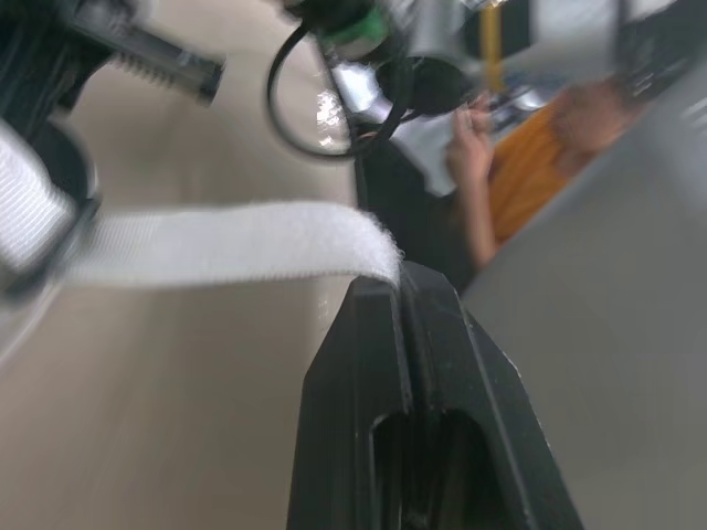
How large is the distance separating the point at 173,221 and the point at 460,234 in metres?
0.926

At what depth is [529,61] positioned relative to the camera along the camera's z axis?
10.19 inches

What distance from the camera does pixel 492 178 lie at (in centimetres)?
103.7

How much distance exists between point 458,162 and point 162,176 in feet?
2.786

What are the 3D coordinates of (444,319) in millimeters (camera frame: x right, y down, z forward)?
(14, 9, 69)

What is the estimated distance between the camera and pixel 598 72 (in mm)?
253

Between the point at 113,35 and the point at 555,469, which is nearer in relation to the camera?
the point at 555,469

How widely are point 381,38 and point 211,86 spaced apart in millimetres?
143

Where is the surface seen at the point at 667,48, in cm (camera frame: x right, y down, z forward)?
(16.5, -11.4, 22.8)

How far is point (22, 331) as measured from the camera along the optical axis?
0.139 metres

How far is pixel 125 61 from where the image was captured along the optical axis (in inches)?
4.89

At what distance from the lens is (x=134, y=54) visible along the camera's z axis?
0.404 ft

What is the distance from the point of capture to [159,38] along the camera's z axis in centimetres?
13.0

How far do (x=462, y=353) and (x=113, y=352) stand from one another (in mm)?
140

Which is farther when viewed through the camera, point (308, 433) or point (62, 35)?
point (62, 35)

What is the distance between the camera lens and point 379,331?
6.6 cm

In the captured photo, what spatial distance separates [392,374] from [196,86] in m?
0.122

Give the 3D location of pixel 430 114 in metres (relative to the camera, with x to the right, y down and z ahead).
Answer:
(0.052, -0.104, 0.305)

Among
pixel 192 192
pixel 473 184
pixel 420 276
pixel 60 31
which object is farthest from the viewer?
pixel 473 184

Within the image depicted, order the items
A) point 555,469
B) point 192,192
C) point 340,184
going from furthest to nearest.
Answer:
point 340,184, point 192,192, point 555,469

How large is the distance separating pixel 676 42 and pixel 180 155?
10.47 inches

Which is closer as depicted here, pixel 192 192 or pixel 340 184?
pixel 192 192

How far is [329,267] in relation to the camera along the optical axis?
0.082 metres
